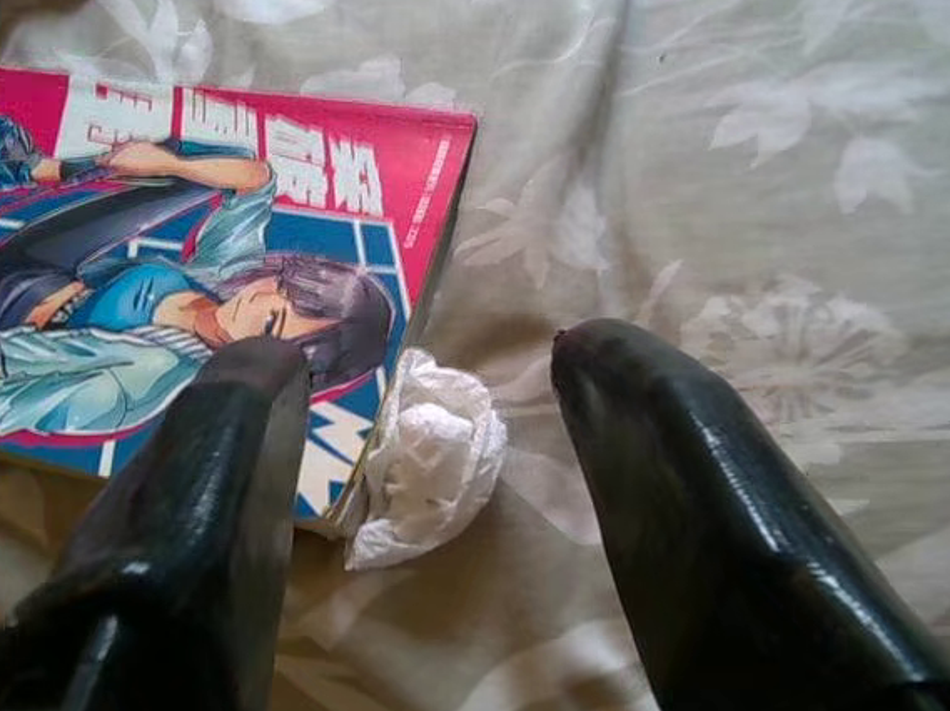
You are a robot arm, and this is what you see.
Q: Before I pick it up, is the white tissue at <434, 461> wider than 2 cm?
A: Yes.
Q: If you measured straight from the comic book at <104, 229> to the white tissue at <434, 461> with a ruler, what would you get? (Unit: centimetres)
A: About 13.1 cm, straight-line.
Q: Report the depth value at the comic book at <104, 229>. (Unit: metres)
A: Depth: 0.209 m.
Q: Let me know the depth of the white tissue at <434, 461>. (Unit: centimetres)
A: Its depth is about 16.2 cm.
